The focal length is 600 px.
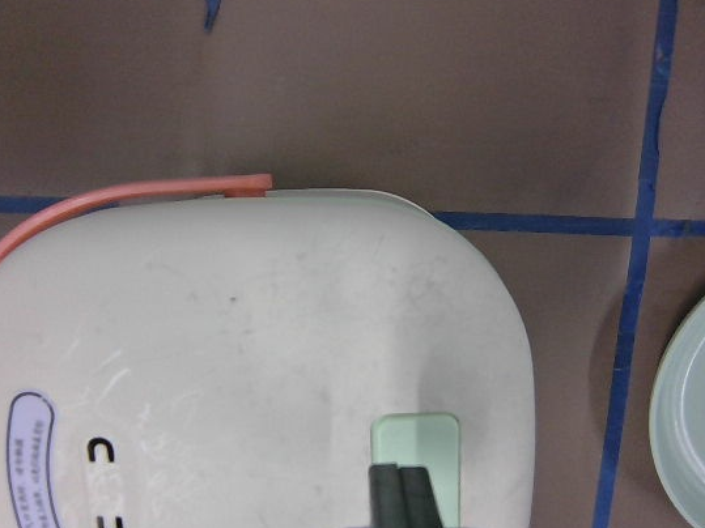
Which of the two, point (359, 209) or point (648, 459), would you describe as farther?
point (648, 459)

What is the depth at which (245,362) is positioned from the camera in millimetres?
173

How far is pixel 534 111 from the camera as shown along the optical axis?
1.101 feet

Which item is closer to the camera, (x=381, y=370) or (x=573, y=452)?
(x=381, y=370)

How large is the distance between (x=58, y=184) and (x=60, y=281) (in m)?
0.209

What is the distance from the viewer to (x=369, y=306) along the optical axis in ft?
0.561

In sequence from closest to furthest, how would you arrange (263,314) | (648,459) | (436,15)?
(263,314), (436,15), (648,459)

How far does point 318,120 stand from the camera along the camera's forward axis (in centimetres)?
34.3

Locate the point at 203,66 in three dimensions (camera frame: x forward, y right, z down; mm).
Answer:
(341, -83, -111)

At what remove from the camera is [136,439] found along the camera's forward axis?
0.584 feet

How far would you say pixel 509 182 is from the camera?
343 millimetres

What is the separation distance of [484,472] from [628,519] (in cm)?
25.8

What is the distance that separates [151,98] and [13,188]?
0.329ft

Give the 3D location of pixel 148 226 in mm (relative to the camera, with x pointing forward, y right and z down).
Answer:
(181, -61, -11)

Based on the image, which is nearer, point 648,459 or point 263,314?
point 263,314

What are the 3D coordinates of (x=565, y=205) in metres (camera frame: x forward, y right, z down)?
(0.344, 0.121, -0.033)

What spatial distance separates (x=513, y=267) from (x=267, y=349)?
0.216 m

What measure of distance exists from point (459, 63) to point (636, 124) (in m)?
0.103

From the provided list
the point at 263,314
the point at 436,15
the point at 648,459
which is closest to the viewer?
the point at 263,314

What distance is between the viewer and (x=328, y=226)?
177mm

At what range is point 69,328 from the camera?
175mm

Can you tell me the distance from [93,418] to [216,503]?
4.4 cm

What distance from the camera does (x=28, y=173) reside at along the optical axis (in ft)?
1.175
